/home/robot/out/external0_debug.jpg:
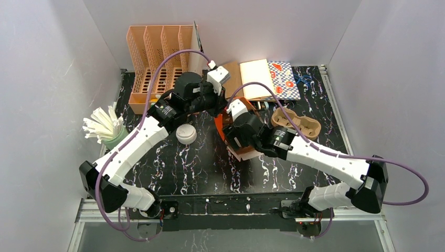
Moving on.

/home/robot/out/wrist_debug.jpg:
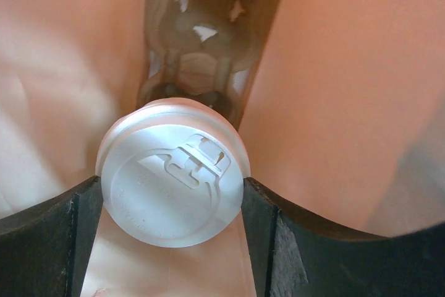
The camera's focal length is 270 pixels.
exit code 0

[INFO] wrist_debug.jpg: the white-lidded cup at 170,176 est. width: 8.1 cm
